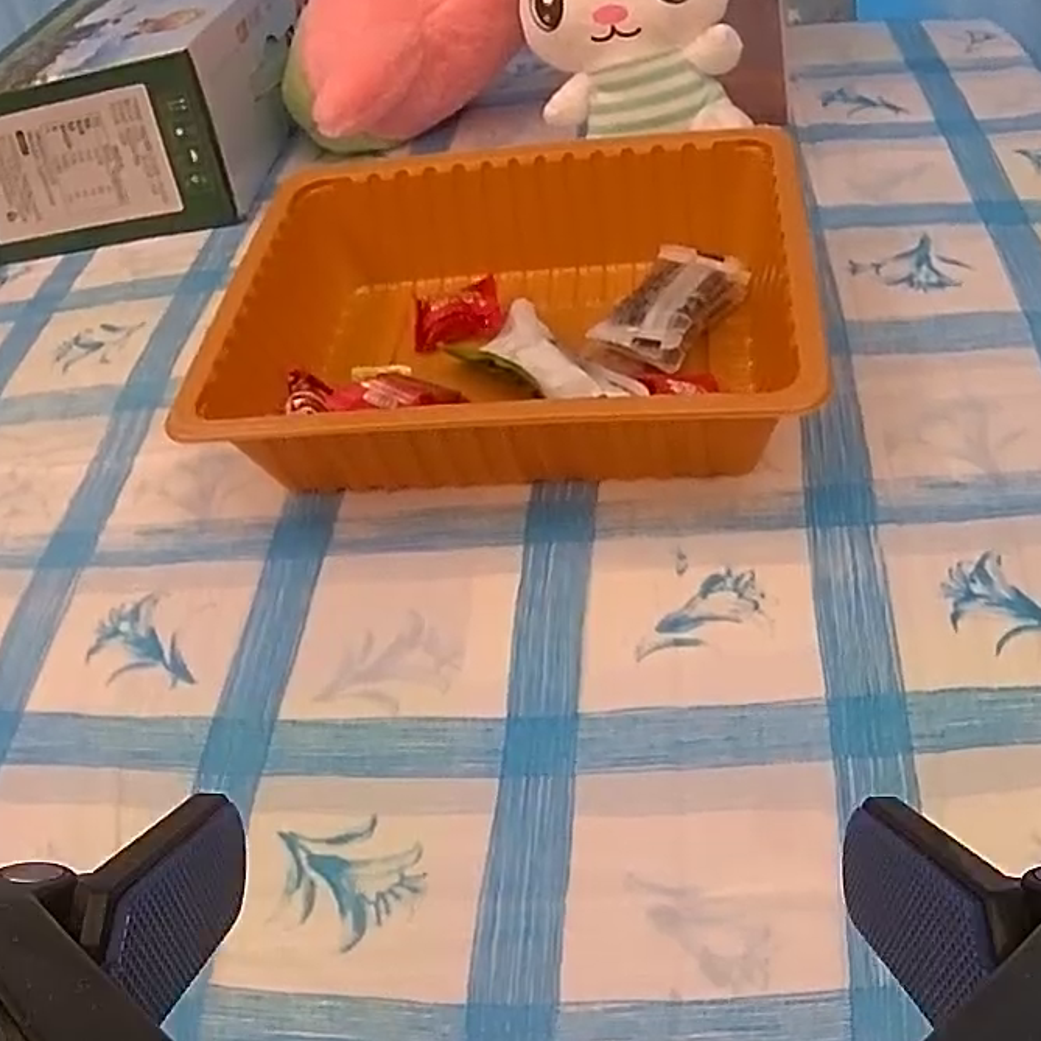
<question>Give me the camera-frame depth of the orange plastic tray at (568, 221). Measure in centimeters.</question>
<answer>The range from the camera to the orange plastic tray at (568, 221) is 59.5 centimeters.</answer>
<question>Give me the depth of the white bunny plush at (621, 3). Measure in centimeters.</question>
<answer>The range from the camera to the white bunny plush at (621, 3) is 60.0 centimeters.</answer>
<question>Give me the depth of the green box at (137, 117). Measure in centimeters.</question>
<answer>The range from the camera to the green box at (137, 117) is 67.7 centimeters.</answer>
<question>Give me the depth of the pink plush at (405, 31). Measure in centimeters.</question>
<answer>The range from the camera to the pink plush at (405, 31) is 69.8 centimeters.</answer>
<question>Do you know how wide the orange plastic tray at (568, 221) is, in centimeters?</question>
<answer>The orange plastic tray at (568, 221) is approximately 27.3 centimeters in width.</answer>
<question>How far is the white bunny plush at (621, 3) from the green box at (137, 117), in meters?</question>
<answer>The estimated distance from the green box at (137, 117) to the white bunny plush at (621, 3) is 0.313 meters.</answer>
